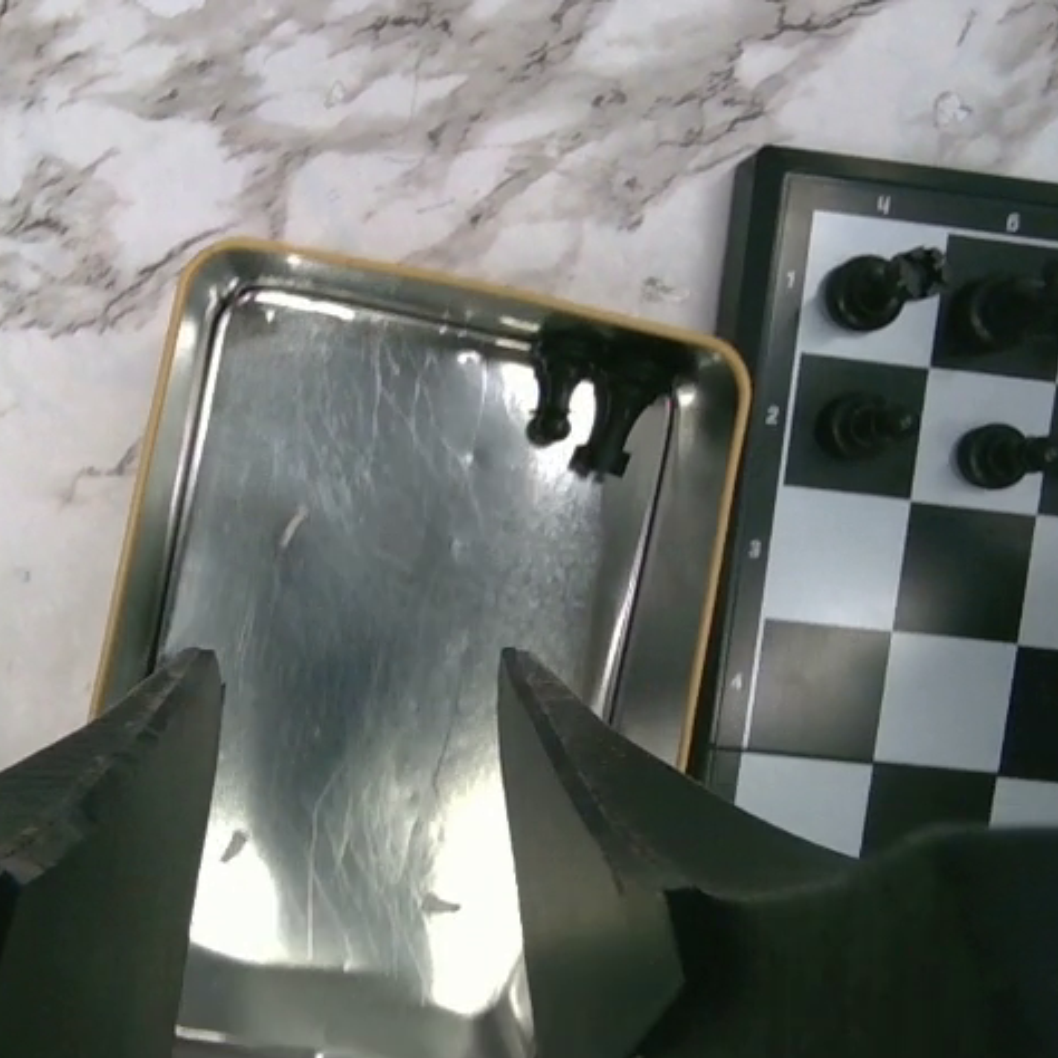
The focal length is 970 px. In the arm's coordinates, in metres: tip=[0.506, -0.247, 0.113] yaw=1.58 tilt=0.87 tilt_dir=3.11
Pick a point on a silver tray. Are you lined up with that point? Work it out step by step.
Silver tray: at (364, 541)
Spot straight below the gripper: (356, 620)
Gap right in the image ≈ 0.002 m
Gap up in the image ≈ 0.020 m
Image right, in the arm's axes = (cos(yaw), sin(yaw)) = (cos(1.58), sin(1.58)) = (-0.009, 1.000)
Image up, in the arm's axes = (-sin(yaw), cos(yaw)) = (-1.000, -0.009)
Move = gap right · image right + gap up · image up = 0.002 · (-0.009, 1.000) + 0.020 · (-1.000, -0.009) = (-0.020, 0.002) m
Goal = tip + move = (0.506, -0.247) + (-0.020, 0.002) = (0.486, -0.245) m
Length of the move = √((-0.020)² + 0.002²) = 0.02010 m
Lined up (within 0.02 m)? 0.02010 ≥ 0.02, so no
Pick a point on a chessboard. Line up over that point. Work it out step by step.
Chessboard: at (1030, 648)
Spot straight below the gripper: (356, 620)
Gap right in the image ≈ 0.163 m
Gap up in the image ≈ -0.006 m
Image right, in the arm's axes = (cos(yaw), sin(yaw)) = (cos(1.58), sin(1.58)) = (-0.009, 1.000)
Image up, in the arm's axes = (-sin(yaw), cos(yaw)) = (-1.000, -0.009)
Move = gap right · image right + gap up · image up = 0.163 · (-0.009, 1.000) + (-0.006) · (-1.000, -0.009) = (0.005, 0.163) m
Goal = tip + move = (0.506, -0.247) + (0.005, 0.163) = (0.511, -0.084) m
Length of the move = √(0.005² + 0.163²) = 0.163 m
Already lined up (within 0.02 m)? 0.163 ≥ 0.02, so no
